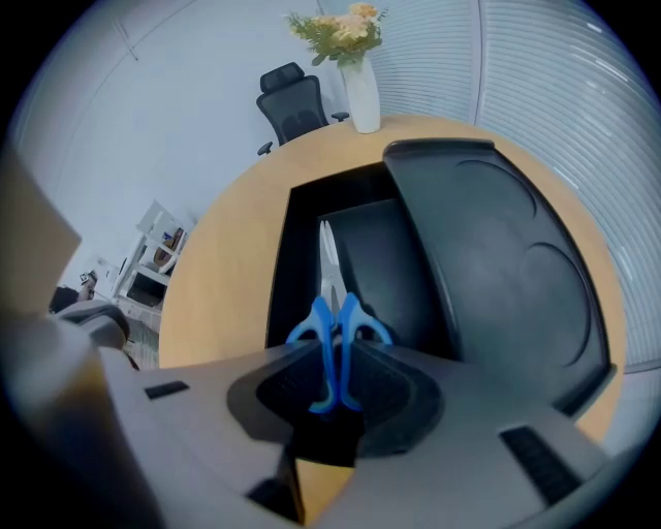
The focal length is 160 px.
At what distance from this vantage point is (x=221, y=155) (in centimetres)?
113.0

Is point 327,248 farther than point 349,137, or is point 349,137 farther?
point 349,137

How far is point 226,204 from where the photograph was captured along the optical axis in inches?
13.51

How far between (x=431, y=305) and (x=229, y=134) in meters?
1.857

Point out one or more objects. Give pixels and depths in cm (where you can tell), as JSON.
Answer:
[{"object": "blue scissors", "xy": [322, 332]}, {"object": "black container", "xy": [281, 270], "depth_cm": 13.1}]

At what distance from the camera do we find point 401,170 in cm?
11.9

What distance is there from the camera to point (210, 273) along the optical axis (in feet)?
0.755

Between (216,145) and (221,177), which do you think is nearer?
(216,145)

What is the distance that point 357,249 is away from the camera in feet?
0.562

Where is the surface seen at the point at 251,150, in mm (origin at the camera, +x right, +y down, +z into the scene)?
(-834, -1122, 1228)

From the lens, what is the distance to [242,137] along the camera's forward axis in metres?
1.095

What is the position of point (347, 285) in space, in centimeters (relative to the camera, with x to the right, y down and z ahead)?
(1.2, 2.3, 15.6)

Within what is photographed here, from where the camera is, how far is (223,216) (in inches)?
12.34

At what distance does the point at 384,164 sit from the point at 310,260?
0.439ft

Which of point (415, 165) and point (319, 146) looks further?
point (319, 146)

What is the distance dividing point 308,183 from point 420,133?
0.346 metres

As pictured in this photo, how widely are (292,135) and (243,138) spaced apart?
0.508 m

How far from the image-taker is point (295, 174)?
0.301 meters
